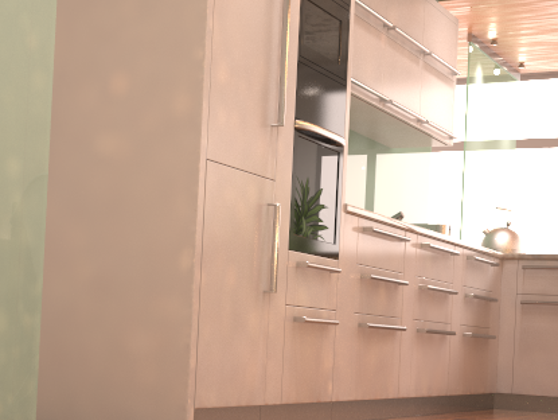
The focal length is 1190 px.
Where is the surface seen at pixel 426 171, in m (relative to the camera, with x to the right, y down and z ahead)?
(0.96, -0.24, 7.89)

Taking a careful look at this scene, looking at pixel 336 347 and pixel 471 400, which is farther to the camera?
pixel 471 400

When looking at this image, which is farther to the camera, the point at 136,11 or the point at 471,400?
the point at 471,400

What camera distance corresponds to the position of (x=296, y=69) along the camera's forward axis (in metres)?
4.48

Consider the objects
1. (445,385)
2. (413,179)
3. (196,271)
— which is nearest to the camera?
(196,271)

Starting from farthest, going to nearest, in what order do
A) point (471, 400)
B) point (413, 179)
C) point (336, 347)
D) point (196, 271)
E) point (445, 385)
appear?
1. point (413, 179)
2. point (471, 400)
3. point (445, 385)
4. point (336, 347)
5. point (196, 271)

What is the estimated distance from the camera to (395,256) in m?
5.41

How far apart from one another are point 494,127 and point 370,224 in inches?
177

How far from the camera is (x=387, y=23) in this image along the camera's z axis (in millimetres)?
6079

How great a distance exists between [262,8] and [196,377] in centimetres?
133

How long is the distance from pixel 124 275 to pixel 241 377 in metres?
0.55

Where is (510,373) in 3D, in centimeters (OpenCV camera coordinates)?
(132, 94, 683)

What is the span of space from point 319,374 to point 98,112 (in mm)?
1390

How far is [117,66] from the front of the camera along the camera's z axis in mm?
4018

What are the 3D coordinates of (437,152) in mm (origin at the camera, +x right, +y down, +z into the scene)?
(1650, -582, 12637)

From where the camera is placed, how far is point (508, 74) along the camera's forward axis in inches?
383

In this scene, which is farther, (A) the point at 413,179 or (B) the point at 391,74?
(A) the point at 413,179

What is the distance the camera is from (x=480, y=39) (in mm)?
9007

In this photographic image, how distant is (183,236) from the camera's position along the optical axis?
3.83 m

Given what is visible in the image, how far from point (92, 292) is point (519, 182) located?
8814mm

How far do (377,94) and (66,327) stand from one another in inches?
98.1

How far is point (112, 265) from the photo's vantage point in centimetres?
394

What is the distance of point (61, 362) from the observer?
3.98 metres
